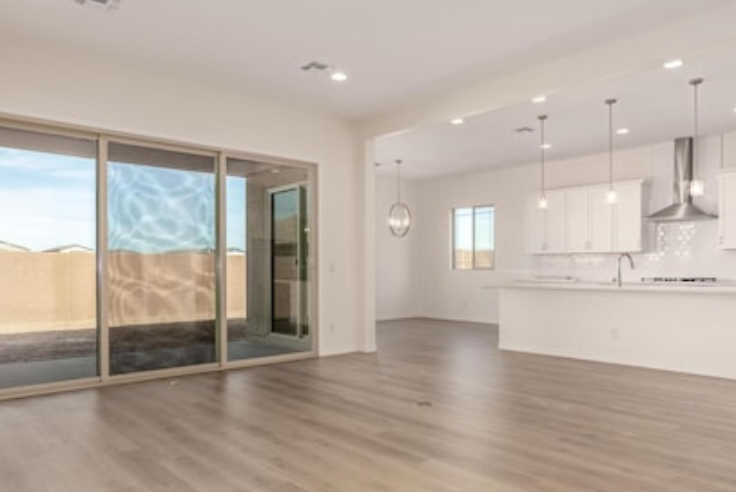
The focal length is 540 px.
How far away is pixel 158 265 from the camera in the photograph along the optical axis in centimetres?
579

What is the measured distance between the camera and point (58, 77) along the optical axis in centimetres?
514

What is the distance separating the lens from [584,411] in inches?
162

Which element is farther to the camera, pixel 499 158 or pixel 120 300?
pixel 499 158

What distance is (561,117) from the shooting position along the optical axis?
687 centimetres

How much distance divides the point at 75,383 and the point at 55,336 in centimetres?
49

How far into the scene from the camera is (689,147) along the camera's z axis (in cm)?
772

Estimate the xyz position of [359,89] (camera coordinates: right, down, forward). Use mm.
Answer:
(-71, -1699, 6067)

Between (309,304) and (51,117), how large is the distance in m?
3.33

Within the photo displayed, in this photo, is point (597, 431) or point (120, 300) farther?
point (120, 300)

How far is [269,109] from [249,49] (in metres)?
1.53

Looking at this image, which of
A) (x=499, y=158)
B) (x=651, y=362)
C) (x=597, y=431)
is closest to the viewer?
(x=597, y=431)

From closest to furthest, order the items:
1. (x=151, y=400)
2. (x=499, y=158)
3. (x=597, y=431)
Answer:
(x=597, y=431) → (x=151, y=400) → (x=499, y=158)

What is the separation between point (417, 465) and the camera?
10.1 ft

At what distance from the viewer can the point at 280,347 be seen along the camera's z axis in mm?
6821

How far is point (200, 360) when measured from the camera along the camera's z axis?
6.05 meters

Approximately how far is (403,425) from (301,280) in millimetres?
3391

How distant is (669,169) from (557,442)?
20.5 ft

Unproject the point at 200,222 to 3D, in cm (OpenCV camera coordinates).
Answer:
(-181, -25, 609)

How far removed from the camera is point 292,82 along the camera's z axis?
5.88 m

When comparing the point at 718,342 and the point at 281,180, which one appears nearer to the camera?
the point at 718,342

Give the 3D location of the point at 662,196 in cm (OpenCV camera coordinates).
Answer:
(458, -75, 819)

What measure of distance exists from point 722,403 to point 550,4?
11.3 feet
